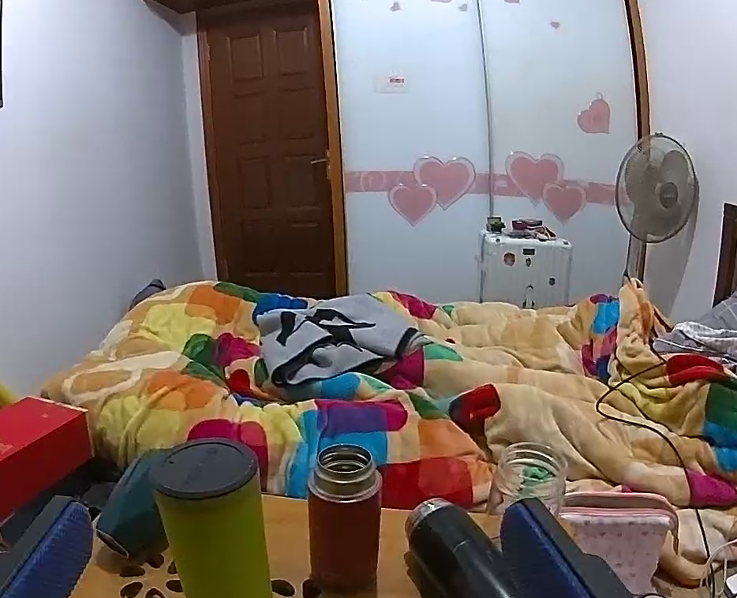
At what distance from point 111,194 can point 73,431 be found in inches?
67.10

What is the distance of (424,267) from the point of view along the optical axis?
2.356 meters

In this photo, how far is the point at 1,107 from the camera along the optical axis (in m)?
1.262

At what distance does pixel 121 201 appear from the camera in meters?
2.103

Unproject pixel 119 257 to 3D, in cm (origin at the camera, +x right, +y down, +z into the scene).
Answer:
(-116.1, -22.5, 209.1)

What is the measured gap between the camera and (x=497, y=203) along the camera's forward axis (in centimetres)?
223.7

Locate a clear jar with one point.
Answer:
[529, 474]

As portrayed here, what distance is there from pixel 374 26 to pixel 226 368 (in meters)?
1.817

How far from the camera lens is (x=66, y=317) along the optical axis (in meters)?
1.689

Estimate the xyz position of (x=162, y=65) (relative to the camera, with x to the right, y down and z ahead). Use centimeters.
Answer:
(-112.4, -140.9, 242.9)

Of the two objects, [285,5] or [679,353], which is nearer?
[679,353]

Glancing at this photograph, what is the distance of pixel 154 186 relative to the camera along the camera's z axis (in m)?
2.422

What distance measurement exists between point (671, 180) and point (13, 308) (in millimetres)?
2469

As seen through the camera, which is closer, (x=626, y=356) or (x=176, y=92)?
(x=626, y=356)

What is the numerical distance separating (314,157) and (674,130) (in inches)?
78.64

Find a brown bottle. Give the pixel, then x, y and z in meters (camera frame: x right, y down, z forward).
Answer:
(342, 521), at (-0.016, 0.169, 0.344)

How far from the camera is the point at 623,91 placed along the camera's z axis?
1.998 m

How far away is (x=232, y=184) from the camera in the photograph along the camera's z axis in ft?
9.633
